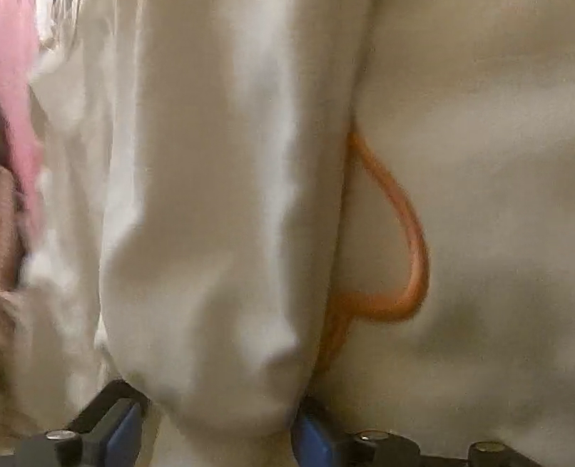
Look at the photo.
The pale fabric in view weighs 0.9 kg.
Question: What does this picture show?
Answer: A close-up of cream-colored fabric with a fold hanging over it, a curved orange line beside the fold, and dark gripper parts along the bottom edge.

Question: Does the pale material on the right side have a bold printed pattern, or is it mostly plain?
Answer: It is mostly plain, with soft shading across it.

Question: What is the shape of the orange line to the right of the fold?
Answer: Curved, like part of a loop

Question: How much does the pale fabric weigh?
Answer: The pale fabric weighs 0.9 kg.

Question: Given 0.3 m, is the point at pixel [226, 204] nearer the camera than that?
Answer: Yes

